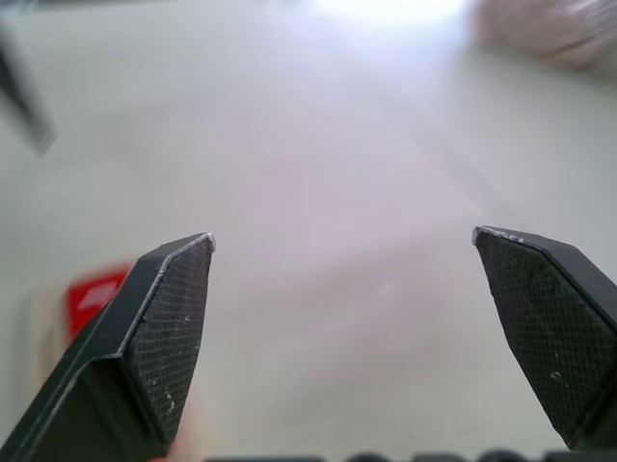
What distance separates the spot at pixel (121, 346) from the camera, in meters? Digits only.
=> 0.057
What distance separates the spot at pixel (549, 408) from the camera, in meters? Digits only.
=> 0.072
What distance separates the spot at pixel (171, 395) from the camera, in meters? Digits only.
=> 0.070
